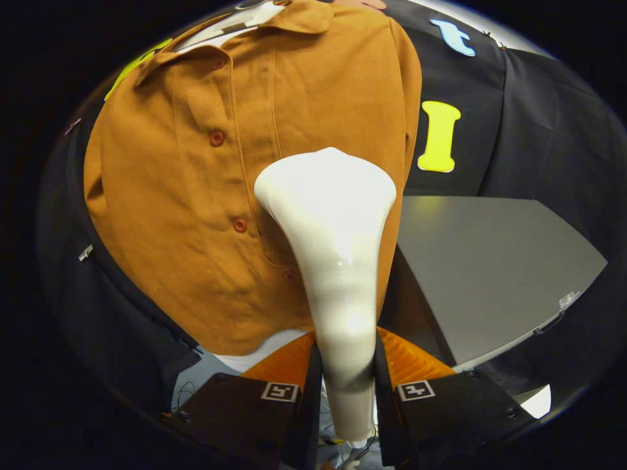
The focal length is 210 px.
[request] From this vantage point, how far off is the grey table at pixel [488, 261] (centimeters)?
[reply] 19.7 centimeters
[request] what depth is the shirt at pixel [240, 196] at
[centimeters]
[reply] 18.5 centimeters
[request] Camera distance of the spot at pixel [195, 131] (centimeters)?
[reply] 15.1 centimeters
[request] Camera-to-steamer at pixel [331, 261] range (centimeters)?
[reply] 11.9 centimeters
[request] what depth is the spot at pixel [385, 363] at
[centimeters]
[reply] 8.7 centimeters
